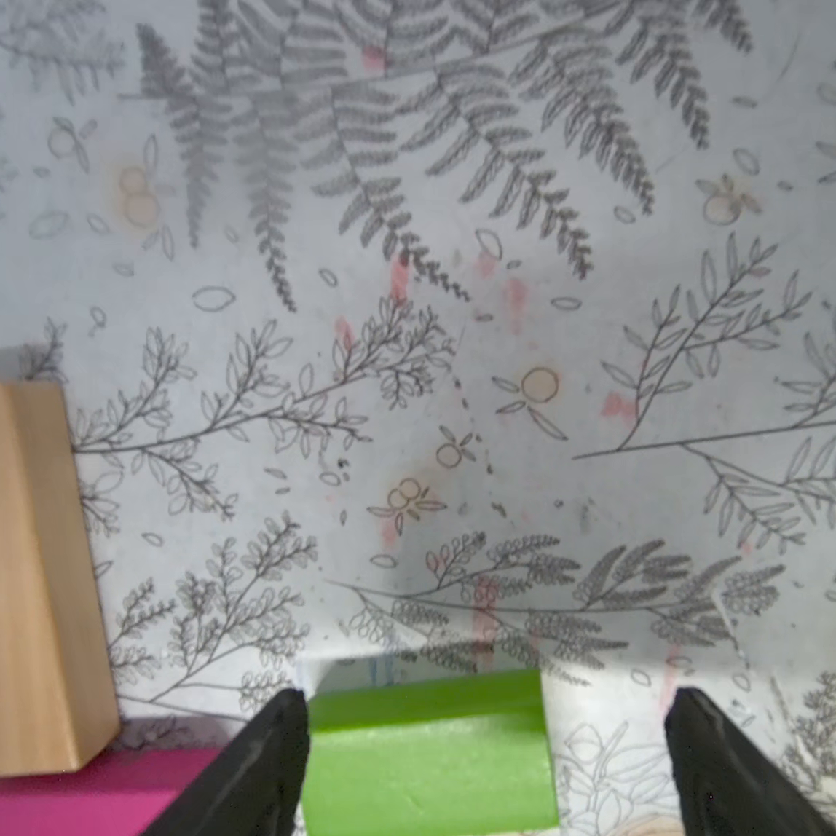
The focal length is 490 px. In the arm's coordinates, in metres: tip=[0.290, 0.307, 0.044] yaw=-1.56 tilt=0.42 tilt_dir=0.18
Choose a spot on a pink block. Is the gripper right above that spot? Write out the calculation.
Pink block: pixel (55, 823)
Spot straight below the gripper: (500, 640)
Error right in the image ≈ -0.108 m
Error up in the image ≈ -0.040 m
Image right, in the arm's axes = (cos(yaw), sin(yaw)) = (cos(-1.56), sin(-1.56)) = (0.011, -1.000)
Image up, in the arm's axes = (-sin(yaw), cos(yaw)) = (1.000, 0.011)
Move = error right × image right + error up × image up = -0.108 × (0.011, -1.000) + (-0.040) × (1.000, 0.011) = (-0.041, 0.108) m
Goal = tip + move = (0.290, 0.307) + (-0.041, 0.108) = (0.249, 0.415) m
Distance to move = √((-0.041)² + 0.108²) = 0.116 m
Lined up (within 0.02 m)? 0.116 ≥ 0.02, so no
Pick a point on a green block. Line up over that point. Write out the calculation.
Green block: pixel (430, 762)
Spot straight below the gripper: (500, 640)
Error right in the image ≈ -0.015 m
Error up in the image ≈ -0.022 m
Image right, in the arm's axes = (cos(yaw), sin(yaw)) = (cos(-1.56), sin(-1.56)) = (0.011, -1.000)
Image up, in the arm's axes = (-sin(yaw), cos(yaw)) = (1.000, 0.011)
Move = error right × image right + error up × image up = -0.015 × (0.011, -1.000) + (-0.022) × (1.000, 0.011) = (-0.022, 0.015) m
Goal = tip + move = (0.290, 0.307) + (-0.022, 0.015) = (0.268, 0.322) m
Distance to move = √((-0.022)² + 0.015²) = 0.027 m
Already lined up (within 0.02 m)? 0.027 ≥ 0.02, so no
